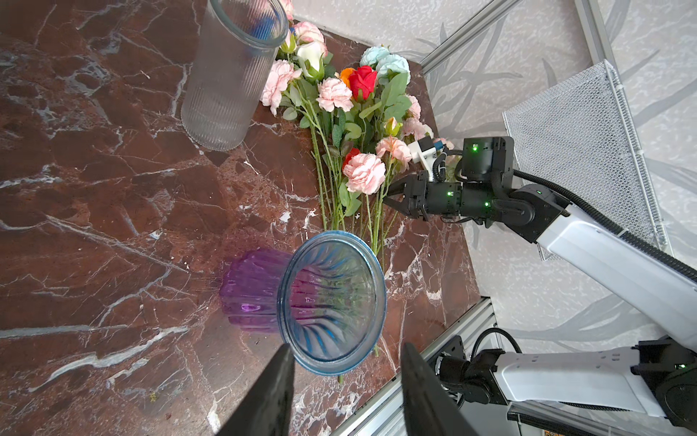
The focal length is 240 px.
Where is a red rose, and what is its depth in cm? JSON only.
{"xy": [361, 80], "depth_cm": 46.5}
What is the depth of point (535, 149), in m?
0.620
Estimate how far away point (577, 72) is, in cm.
55.6
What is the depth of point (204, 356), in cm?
31.3
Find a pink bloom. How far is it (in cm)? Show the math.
Location: (364, 170)
Edge pixels: (343, 171), (385, 175)
Span in pixels = √((385 − 343)² + (175 − 171)²) = 42 px
Physical span ≈ 7.3 cm
Depth = focal length × physical span / span in pixels = 240 × 7.3 / 42 = 41.7 cm
